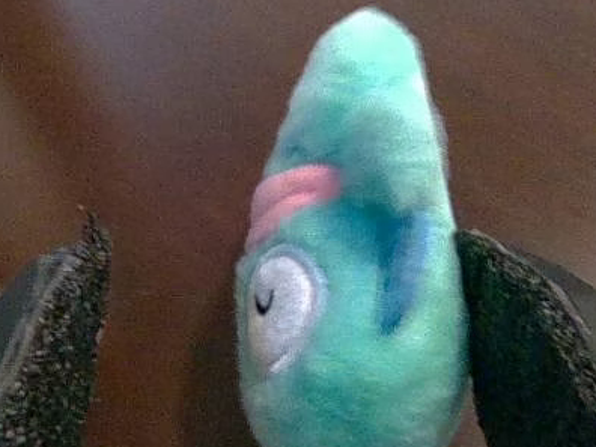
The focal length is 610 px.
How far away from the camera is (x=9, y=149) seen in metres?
0.222

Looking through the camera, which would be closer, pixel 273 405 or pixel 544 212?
pixel 273 405

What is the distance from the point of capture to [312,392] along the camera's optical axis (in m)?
0.095

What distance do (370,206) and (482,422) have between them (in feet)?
0.125

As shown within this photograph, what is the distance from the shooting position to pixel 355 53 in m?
0.118

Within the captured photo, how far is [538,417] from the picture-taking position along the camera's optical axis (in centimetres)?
8.5

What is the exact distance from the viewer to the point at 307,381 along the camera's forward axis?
96 mm

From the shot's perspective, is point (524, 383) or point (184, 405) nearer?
point (524, 383)

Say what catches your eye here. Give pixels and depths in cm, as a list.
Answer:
- charm (352, 282): 10.1 cm

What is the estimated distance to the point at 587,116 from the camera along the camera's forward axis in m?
0.181

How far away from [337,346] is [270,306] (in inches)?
0.66

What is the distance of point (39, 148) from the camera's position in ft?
0.720

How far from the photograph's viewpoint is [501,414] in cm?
9.3

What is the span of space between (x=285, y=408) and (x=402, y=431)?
0.060ft

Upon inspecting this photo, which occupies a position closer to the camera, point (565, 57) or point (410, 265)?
point (410, 265)

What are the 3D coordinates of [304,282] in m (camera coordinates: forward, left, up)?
(0.104, -0.001, -0.010)

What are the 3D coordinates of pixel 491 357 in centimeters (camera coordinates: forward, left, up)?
(9.5, -2.8, -2.0)
